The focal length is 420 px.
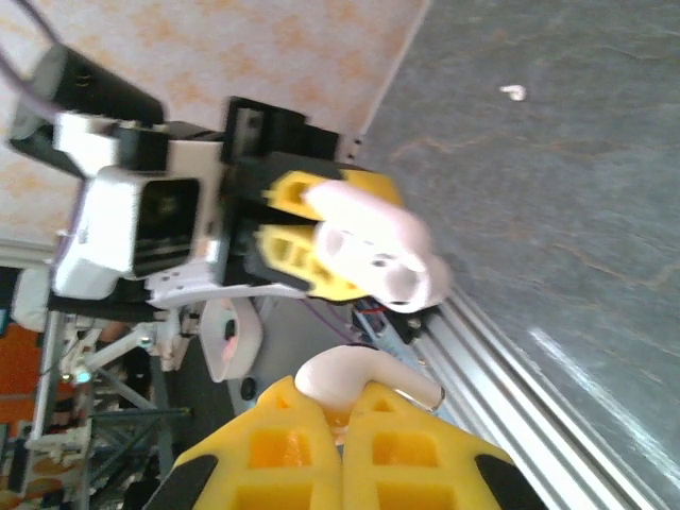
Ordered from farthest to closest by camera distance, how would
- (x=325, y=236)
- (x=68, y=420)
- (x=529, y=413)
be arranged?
(x=68, y=420) > (x=529, y=413) > (x=325, y=236)

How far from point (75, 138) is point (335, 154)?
0.13 m

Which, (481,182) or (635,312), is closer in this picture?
(635,312)

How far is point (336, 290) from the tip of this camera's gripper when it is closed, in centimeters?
9.8

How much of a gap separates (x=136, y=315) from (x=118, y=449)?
315.2cm

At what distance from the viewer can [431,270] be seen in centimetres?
15.6

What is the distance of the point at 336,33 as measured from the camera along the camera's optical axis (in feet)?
2.25

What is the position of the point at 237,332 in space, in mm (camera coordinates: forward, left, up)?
(845, 217, -164)

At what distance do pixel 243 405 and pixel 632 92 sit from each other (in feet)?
2.84

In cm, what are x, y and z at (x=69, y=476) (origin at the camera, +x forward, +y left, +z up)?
(277.6, 185.3, -151.8)

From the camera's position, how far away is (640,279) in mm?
345

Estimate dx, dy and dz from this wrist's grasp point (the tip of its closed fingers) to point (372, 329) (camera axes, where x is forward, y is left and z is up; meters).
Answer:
(0.527, -0.042, -0.082)

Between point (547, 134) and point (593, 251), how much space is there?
13.6cm

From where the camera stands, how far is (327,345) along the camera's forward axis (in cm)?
70.2

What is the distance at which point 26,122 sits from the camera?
0.710 ft

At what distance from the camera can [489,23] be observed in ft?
1.73

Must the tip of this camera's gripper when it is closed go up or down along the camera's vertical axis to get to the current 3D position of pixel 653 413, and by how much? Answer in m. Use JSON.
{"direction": "down", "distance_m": 0.092}

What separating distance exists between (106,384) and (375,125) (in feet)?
12.10

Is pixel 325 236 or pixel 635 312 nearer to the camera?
pixel 325 236

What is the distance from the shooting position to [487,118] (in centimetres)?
50.4

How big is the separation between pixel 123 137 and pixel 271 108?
0.08 metres

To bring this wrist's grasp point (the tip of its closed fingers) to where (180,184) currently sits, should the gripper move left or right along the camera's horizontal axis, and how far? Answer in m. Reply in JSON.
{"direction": "left", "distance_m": 0.069}

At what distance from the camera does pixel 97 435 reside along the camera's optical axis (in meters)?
2.93

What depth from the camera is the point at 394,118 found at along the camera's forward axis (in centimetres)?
65.5

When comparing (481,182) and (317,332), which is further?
(317,332)

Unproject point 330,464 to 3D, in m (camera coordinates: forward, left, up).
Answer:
(0.061, 0.002, -0.032)

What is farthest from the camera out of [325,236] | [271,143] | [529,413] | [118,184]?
[529,413]
